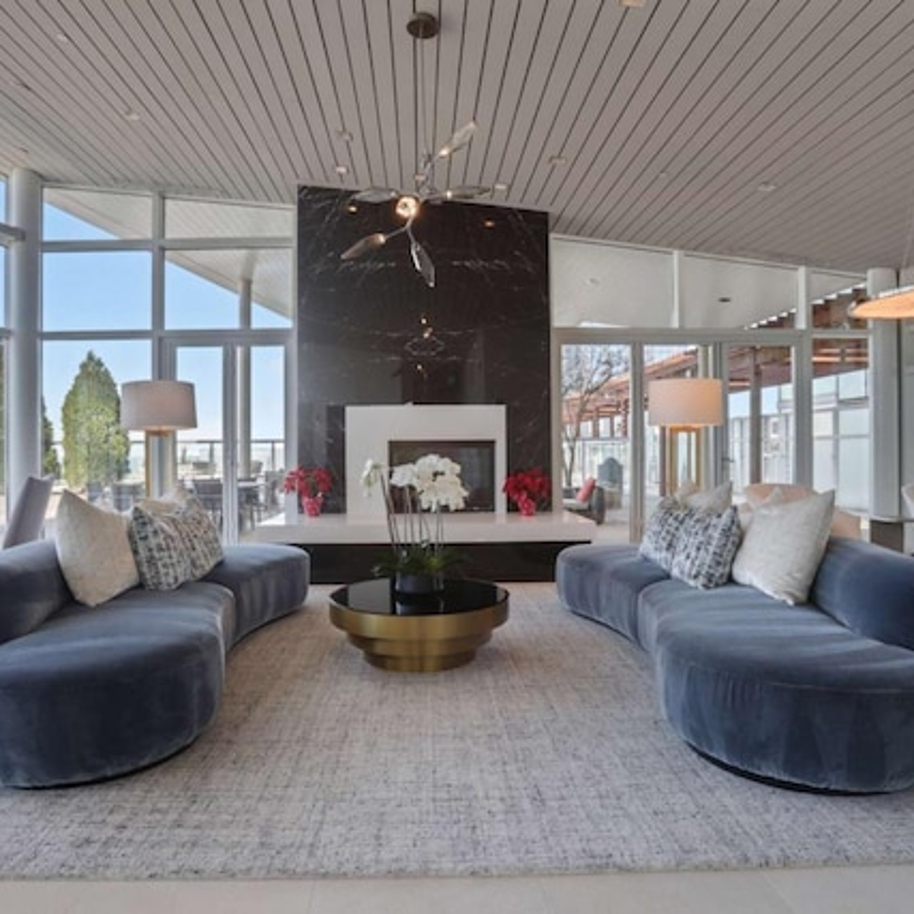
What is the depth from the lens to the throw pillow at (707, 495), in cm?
389.1
